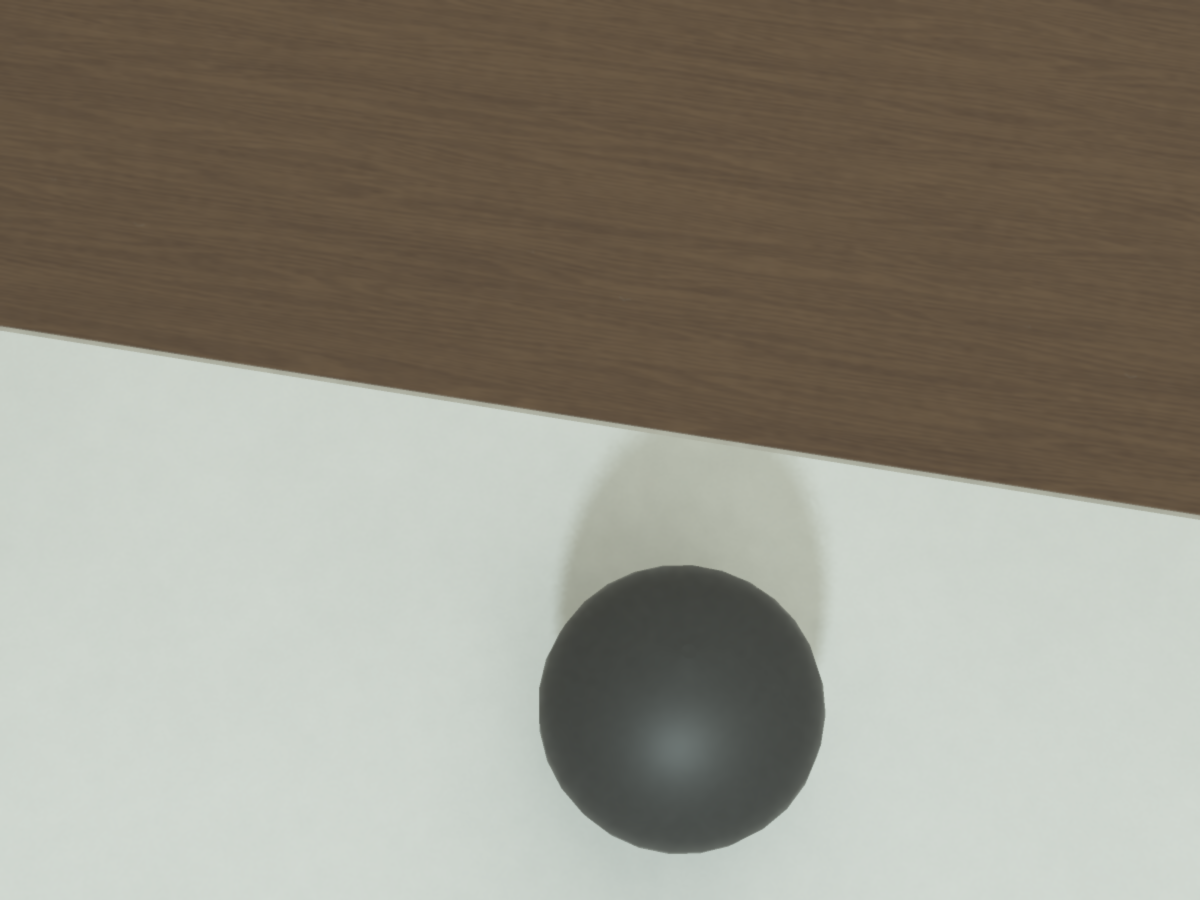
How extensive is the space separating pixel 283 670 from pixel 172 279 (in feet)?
2.957

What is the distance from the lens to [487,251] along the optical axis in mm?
1158

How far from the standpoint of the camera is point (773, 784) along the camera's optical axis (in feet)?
0.798

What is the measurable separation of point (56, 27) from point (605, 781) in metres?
1.115

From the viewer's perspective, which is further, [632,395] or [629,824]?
[632,395]

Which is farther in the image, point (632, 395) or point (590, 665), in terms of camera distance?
point (632, 395)

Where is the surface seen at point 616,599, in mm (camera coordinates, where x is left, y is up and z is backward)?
(-2, -20, -249)

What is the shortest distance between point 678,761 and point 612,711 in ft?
0.035

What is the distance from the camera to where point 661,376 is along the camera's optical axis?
3.657 feet

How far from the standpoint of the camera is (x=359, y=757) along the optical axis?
0.899 ft

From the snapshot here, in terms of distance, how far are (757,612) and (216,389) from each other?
0.350 feet

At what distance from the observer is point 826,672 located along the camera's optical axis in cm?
28.2

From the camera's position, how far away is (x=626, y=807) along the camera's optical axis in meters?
0.243

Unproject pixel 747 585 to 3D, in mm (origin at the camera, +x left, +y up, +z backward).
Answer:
(-20, -19, -253)

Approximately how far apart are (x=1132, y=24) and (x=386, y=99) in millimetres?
508

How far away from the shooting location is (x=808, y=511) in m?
0.295

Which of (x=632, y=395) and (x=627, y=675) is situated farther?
(x=632, y=395)

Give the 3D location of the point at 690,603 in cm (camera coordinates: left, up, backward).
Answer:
(-1.2, -2.0, -24.5)

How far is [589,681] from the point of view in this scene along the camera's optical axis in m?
0.243

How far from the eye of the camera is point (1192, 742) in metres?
0.277

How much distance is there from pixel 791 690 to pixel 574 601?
53 mm
